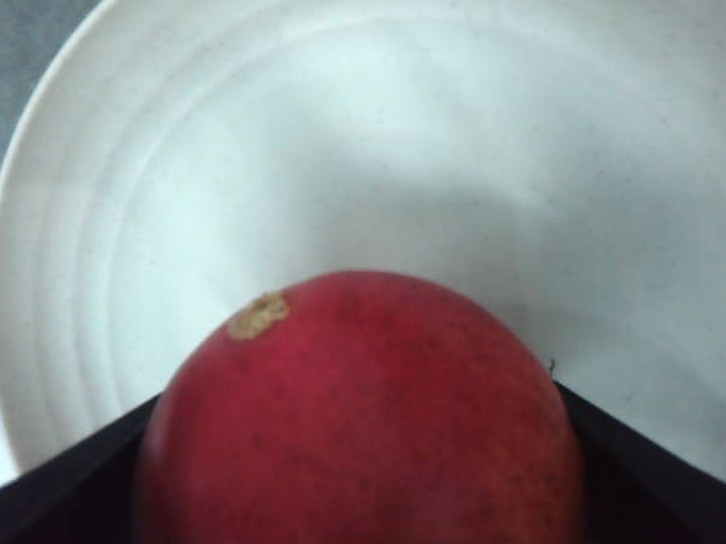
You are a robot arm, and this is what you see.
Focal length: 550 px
Can you tell me which is farther away, the surface at (190, 190) or the surface at (661, 219)?
A) the surface at (190, 190)
B) the surface at (661, 219)
A
From the camera, how far is the surface at (527, 245)?
A) 12.3 cm
B) 23.0 cm
C) 43.1 cm
D) 80.6 cm
A
What's the camera's distance to the surface at (475, 222)?
A) 7.2 cm
B) 12.5 cm
B
In this picture, how far from the camera is the surface at (271, 20)?
A) 3.3 cm
B) 11.9 cm
C) 5.1 cm
D) 7.8 cm
B
Between the surface at (195, 96) and the surface at (634, 32), which is at greater depth?
A) the surface at (195, 96)
B) the surface at (634, 32)
A
how far apart the surface at (195, 96) and the surface at (661, 219)
A) 14.9 cm
B) 10.5 cm
B
